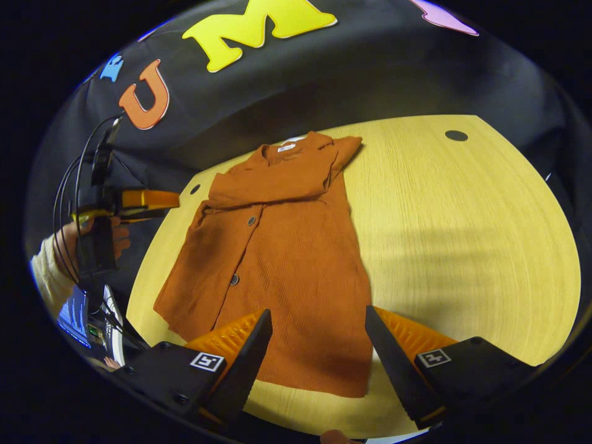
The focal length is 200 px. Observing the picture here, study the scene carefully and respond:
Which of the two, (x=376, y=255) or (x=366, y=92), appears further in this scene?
(x=366, y=92)

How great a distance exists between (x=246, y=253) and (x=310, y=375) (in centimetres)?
23.7

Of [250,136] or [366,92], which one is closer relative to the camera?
[366,92]

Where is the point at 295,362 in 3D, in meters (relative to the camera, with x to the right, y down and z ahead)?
(-0.007, 0.186, 0.177)

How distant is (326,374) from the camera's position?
0.504 feet

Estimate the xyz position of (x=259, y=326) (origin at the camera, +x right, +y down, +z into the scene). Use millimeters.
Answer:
(-27, 79, 115)

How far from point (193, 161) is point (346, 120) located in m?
0.633

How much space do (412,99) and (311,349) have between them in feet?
2.106

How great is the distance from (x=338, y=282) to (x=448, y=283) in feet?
0.445

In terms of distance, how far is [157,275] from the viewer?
1.481 feet

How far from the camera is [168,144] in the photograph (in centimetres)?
60.1

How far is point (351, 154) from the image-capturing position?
14.80 inches

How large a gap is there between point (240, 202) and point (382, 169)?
0.299 meters

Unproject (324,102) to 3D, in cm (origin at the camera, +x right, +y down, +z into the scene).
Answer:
(6.5, -37.0, 44.1)

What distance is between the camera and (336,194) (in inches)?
12.69

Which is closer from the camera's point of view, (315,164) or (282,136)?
(315,164)

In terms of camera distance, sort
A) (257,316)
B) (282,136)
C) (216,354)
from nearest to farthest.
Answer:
1. (216,354)
2. (257,316)
3. (282,136)

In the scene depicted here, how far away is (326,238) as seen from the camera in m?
0.277

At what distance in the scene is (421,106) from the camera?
0.374 metres

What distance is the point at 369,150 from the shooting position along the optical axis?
0.385 m

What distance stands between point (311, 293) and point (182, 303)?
28.0 cm

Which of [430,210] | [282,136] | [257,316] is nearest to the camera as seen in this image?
[257,316]

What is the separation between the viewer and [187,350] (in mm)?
68
